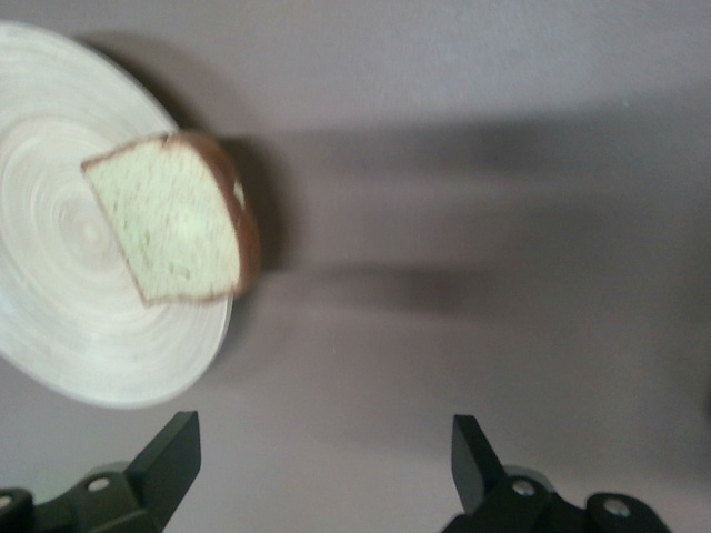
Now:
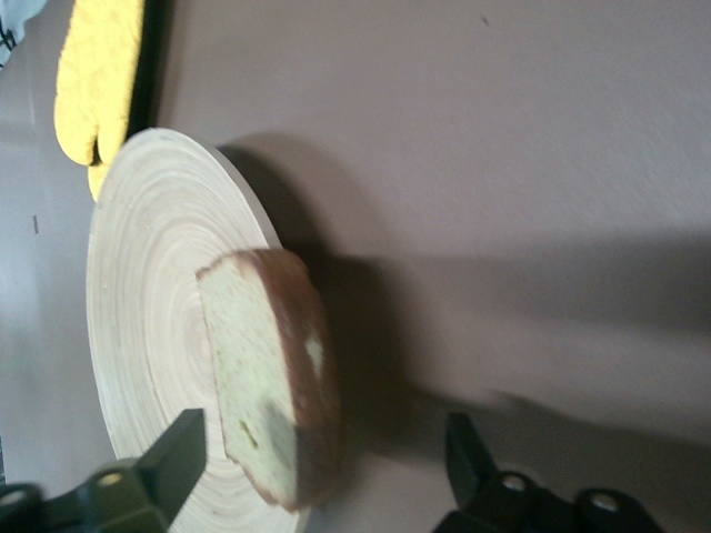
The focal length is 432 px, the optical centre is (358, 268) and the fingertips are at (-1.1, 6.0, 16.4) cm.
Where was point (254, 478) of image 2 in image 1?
[192, 295]
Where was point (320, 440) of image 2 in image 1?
[250, 245]
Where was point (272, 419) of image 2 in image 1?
[210, 244]
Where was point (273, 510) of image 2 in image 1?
[208, 311]
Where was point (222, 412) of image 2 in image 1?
[137, 272]
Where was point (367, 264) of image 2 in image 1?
[238, 141]
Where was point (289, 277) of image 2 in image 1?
[210, 148]
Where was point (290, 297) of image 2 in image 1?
[216, 161]
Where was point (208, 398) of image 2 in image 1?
[103, 275]
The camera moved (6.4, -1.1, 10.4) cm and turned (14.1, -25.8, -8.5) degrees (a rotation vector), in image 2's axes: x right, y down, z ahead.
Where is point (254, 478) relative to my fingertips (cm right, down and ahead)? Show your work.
Match in image 1: (192, 295)
Lens distortion: small
With the camera's turn undone = (192, 295) rotated by (-14.1, 25.8, 8.5) degrees = (382, 391)
Shift in x = 382 - 254 = 128 px
Pixels from centre = 382 - 358 = 24 px
Depth = (focal length * move right - pixels from centre * move ahead) / shift = (432 * 6.4 - 24 * 10.4) / 128 = (2764.8 - 249.6) / 128 = 2515.2 / 128 = 19.6 cm
Right of the camera = (x - centre x) * depth / focal length = (254 - 358) * 19.6 / 432 = -4.7 cm
Down from the camera = (y - centre y) * depth / focal length = (478 - 268) * 19.6 / 432 = 9.5 cm
Offset = (right, down, depth) - fingertips = (-4.7, 9.5, 19.6) - (-1.1, 6.0, 16.4) = (-3.6, 3.5, 3.2) cm
Would the fingertips close on that exact spot? no
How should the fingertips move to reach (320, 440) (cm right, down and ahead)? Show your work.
Match in image 1: (250, 245)
Lens distortion: small
With the camera's turn undone = (250, 245) rotated by (-14.1, 25.8, 8.5) degrees = (445, 352)
Shift in x = 445 - 320 = 125 px
Pixels from centre = 445 - 358 = 87 px
Depth = (focal length * move right - pixels from centre * move ahead) / shift = (432 * 6.4 - 87 * 10.4) / 125 = (2764.8 - 904.8) / 125 = 1860 / 125 = 14.9 cm
Right of the camera = (x - centre x) * depth / focal length = (320 - 358) * 14.9 / 432 = -1.3 cm
Down from the camera = (y - centre y) * depth / focal length = (440 - 268) * 14.9 / 432 = 5.9 cm
Offset = (right, down, depth) - fingertips = (-1.3, 5.9, 14.9) - (-1.1, 6.0, 16.4) = (-0.2, -0.1, -1.5) cm
Would the fingertips close on that exact spot? yes
